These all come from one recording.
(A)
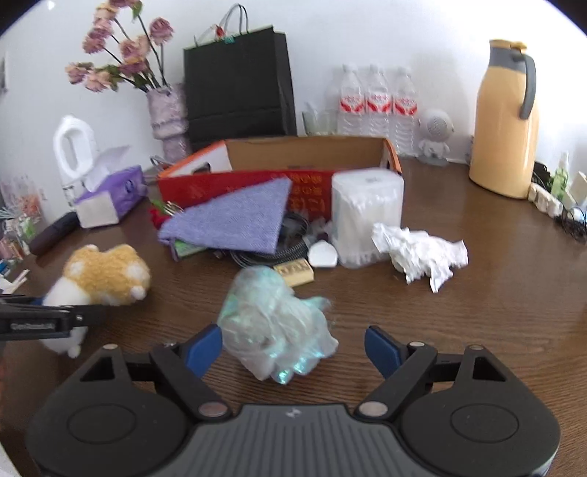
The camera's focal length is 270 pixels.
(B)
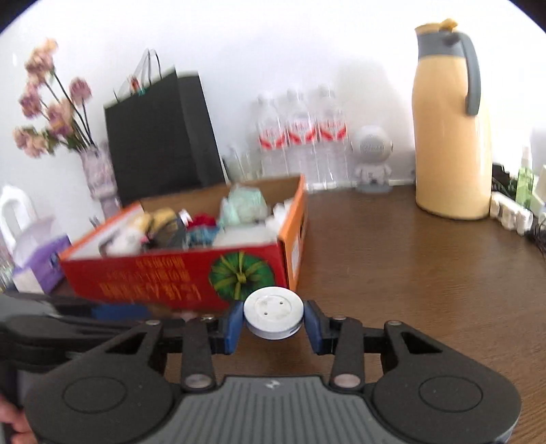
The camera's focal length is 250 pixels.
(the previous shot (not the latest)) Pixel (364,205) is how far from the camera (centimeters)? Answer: About 22.3 cm
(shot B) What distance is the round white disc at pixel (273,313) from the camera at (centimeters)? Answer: About 13.1 cm
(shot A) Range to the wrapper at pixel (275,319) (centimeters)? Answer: About 13.4 cm
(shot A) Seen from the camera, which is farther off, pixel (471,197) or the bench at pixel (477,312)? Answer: Pixel (471,197)
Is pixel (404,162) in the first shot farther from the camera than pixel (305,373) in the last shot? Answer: Yes
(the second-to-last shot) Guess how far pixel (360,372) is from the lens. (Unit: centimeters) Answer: About 17.0 cm
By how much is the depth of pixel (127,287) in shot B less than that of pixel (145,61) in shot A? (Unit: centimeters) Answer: 20.4 cm
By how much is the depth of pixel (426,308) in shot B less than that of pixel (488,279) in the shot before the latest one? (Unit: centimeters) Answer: 4.0 cm
